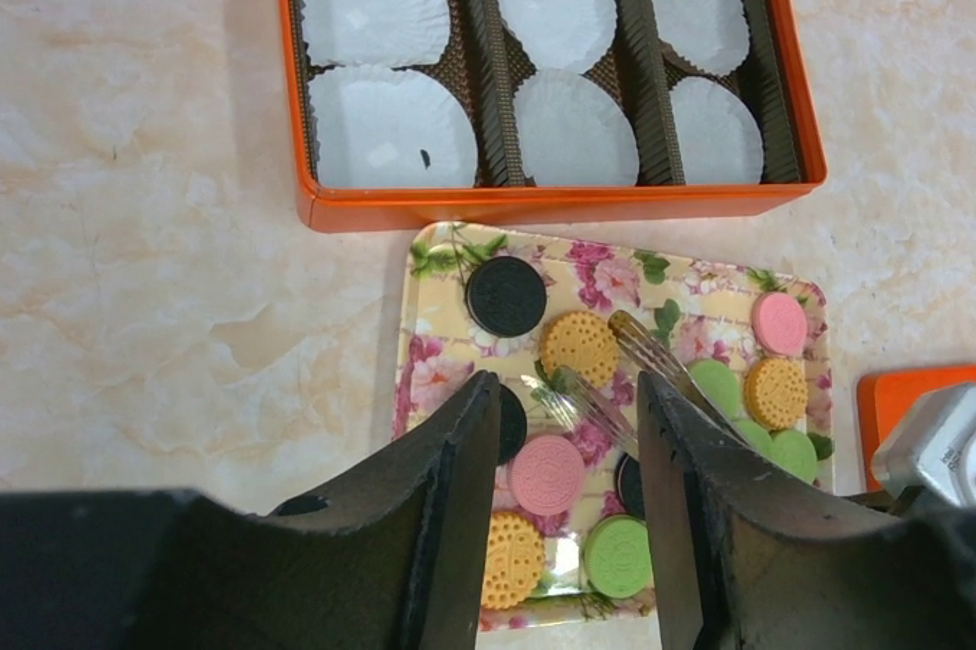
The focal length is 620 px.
Trimming the picture strip by strip from its top, does the orange cookie at [517, 542] survive longer than the black cookie at [504, 294]? Answer: yes
Suppose the wrist-camera picture is spun 180 degrees. Of the orange cookie at [517, 542] or the black cookie at [504, 294], which ends up closer to the image's top? Answer: the orange cookie
